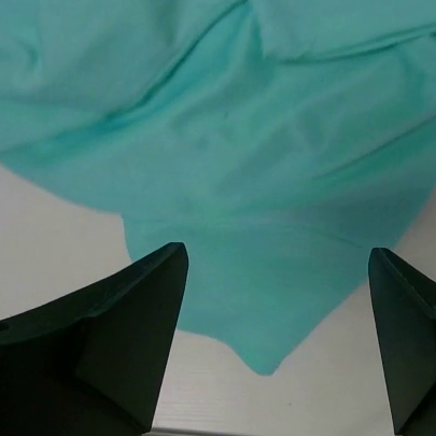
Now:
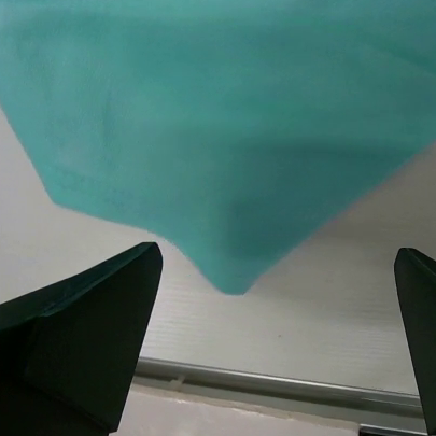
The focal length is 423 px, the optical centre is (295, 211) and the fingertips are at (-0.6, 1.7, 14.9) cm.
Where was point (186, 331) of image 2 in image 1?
[226, 408]
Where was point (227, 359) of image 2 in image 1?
[253, 428]
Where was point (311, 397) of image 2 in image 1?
out of view
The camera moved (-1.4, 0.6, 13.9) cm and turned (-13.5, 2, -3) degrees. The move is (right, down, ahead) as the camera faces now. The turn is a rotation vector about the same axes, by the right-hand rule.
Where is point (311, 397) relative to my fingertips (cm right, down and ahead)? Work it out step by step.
Same point in image 1: out of view, so can't triangulate
Depth by eye ≈ 27.4 cm
Right of the camera ≈ 1.0 cm
Down from the camera ≈ 12.2 cm
Offset = (right, down, depth) - fingertips = (1.0, 12.2, 27.4) - (-0.6, 1.7, 14.9) = (1.6, 10.5, 12.5) cm
Between the fingers? no
